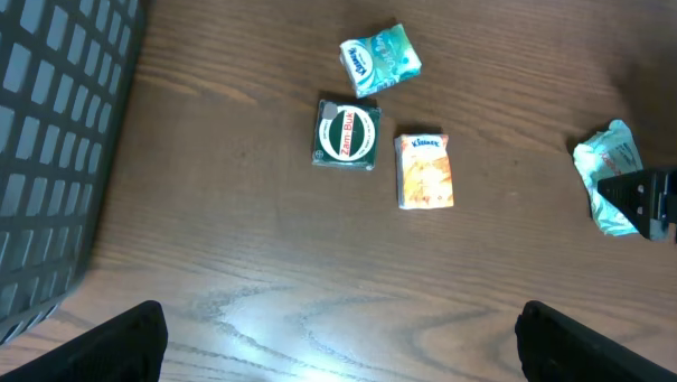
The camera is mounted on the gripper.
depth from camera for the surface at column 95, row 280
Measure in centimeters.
35.2 cm

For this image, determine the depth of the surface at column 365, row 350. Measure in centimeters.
37.1 cm

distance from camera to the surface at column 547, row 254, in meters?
0.396 m

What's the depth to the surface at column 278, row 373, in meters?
0.361 m

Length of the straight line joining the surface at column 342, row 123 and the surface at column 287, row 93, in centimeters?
7.2 cm

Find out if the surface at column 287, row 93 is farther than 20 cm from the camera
yes

